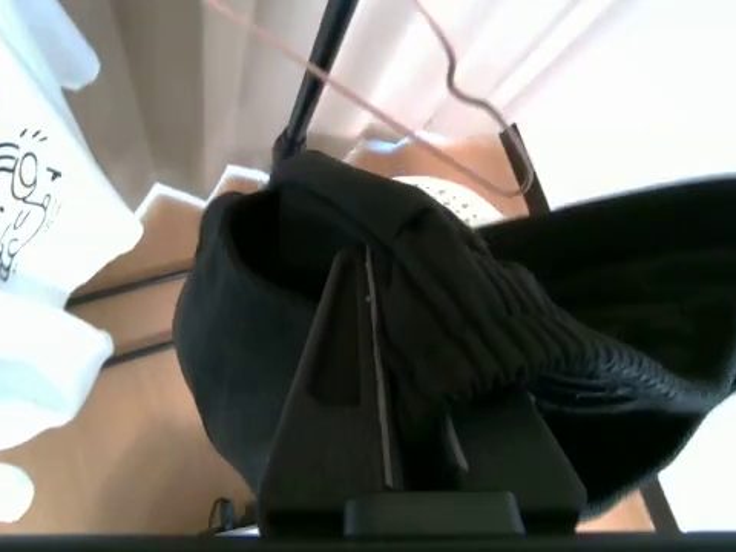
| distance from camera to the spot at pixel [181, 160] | 45.1in |
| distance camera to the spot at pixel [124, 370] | 45.0in |
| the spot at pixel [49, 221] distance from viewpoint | 23.8in |
